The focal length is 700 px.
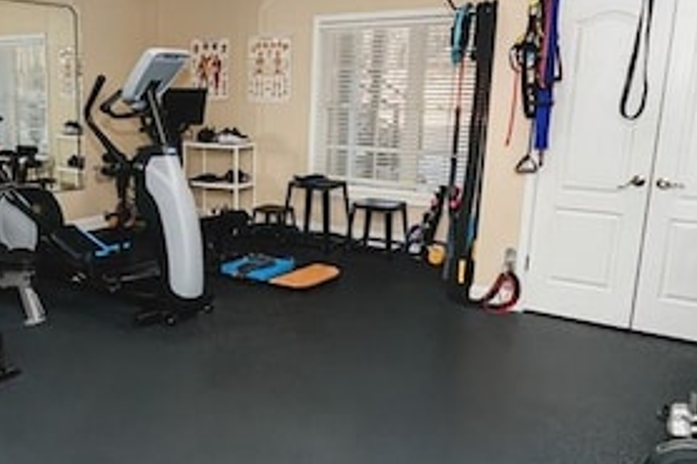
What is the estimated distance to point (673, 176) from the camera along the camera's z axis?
4792 mm

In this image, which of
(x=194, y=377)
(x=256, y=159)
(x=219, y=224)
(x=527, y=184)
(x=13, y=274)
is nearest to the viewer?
(x=194, y=377)

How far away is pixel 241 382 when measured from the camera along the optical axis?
370 cm

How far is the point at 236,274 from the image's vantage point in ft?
18.4

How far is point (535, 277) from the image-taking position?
5229mm

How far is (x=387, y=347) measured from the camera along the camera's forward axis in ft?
14.4

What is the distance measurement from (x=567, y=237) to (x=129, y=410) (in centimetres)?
318

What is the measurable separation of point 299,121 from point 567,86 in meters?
2.84

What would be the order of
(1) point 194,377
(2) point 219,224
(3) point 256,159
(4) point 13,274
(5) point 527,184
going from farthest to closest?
1. (3) point 256,159
2. (2) point 219,224
3. (5) point 527,184
4. (4) point 13,274
5. (1) point 194,377

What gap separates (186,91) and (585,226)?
3.56 meters

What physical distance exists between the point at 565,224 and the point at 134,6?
16.3ft

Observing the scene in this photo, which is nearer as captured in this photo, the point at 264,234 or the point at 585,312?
the point at 585,312

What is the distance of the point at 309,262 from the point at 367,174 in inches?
46.3

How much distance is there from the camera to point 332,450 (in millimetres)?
3116

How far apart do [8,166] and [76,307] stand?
2.45 metres

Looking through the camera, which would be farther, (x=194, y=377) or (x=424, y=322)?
(x=424, y=322)

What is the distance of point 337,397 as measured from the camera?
364 centimetres

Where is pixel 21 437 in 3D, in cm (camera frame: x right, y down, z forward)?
(-146, 93, 288)

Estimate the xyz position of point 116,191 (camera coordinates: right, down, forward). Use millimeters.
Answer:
(-2525, -438, 7199)

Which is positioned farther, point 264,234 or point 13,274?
point 264,234

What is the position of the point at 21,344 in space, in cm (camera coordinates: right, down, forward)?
(-198, 69, 389)

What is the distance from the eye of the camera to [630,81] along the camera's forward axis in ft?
15.6

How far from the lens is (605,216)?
4.99 metres
